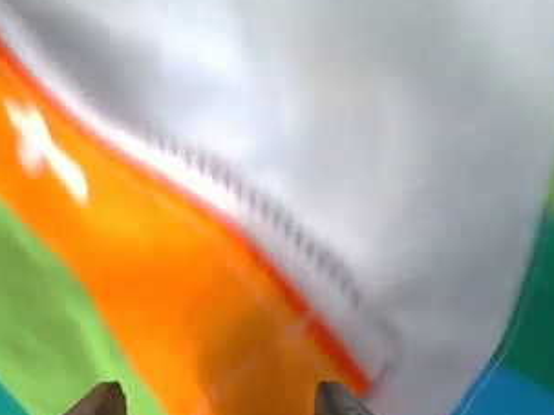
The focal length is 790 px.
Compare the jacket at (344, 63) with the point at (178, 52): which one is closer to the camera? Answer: the jacket at (344, 63)
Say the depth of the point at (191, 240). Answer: ~170 mm
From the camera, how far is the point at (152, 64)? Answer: ~168 mm
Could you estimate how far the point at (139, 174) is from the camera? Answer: ~179 mm
